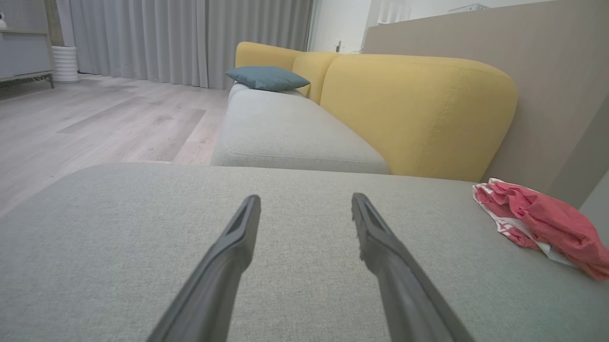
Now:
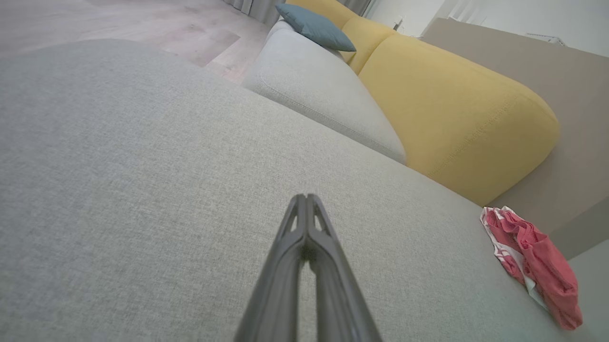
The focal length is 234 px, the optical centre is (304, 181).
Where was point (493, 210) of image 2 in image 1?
[480, 186]
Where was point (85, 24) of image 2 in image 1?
[63, 154]
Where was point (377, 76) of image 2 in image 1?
[335, 98]
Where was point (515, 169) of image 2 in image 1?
[492, 134]
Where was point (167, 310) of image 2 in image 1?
out of view
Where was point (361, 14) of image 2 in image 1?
[305, 49]
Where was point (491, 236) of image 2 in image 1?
[489, 213]
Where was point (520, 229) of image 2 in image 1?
[510, 198]
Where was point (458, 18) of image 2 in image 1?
[387, 20]
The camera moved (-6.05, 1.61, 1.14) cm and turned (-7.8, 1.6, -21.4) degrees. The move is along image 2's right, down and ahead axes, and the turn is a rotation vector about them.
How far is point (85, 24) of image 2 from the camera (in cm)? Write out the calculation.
In image 1: (63, 154)
Lens distortion: too large to triangulate
Depth by eye ≈ 100.1 cm
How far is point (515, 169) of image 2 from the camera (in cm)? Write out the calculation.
In image 1: (492, 134)
Lens distortion: too large to triangulate
Depth by eye ≈ 69.8 cm
